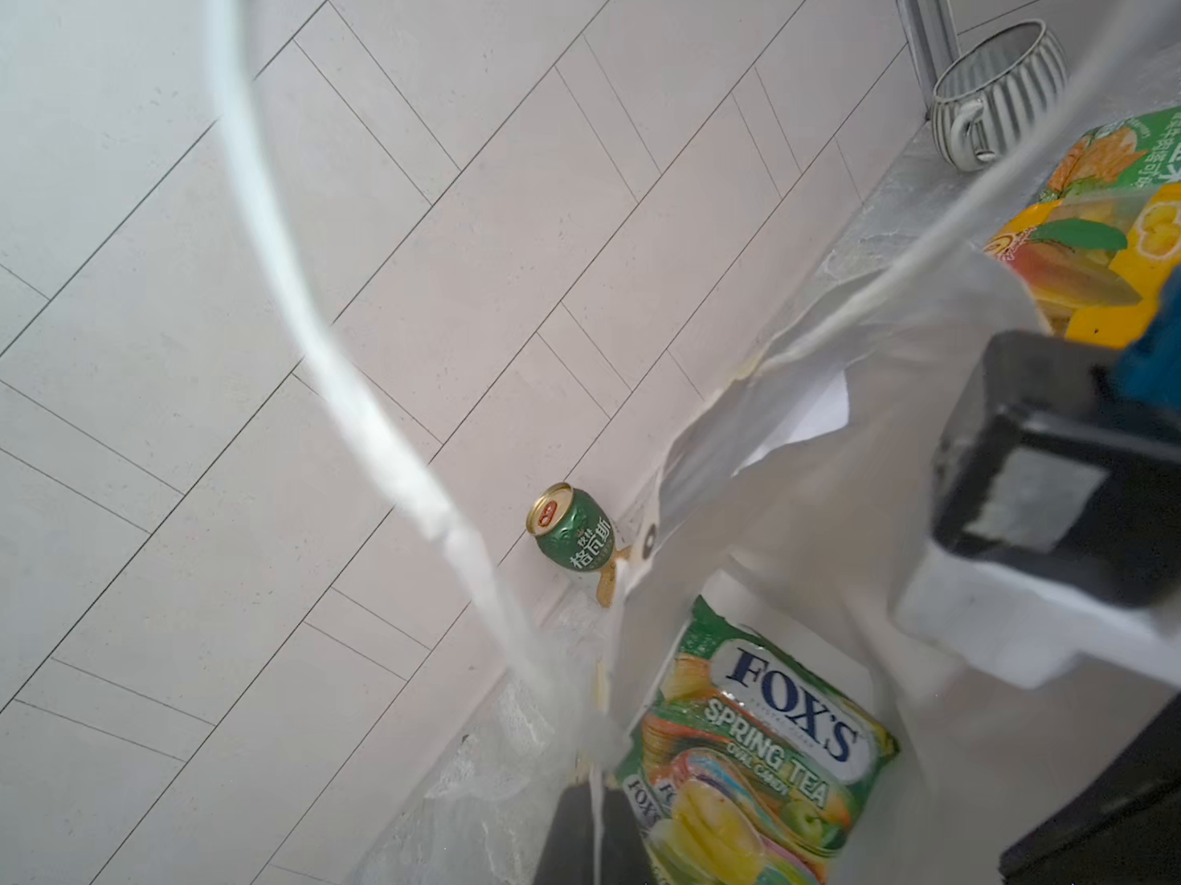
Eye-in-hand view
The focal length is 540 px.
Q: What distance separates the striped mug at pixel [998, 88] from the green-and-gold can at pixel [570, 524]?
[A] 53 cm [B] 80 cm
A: [A]
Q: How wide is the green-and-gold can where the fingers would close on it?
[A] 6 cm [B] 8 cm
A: [B]
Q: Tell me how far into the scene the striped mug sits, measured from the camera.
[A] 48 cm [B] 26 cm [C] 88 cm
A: [A]
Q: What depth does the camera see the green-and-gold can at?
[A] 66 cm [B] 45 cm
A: [B]
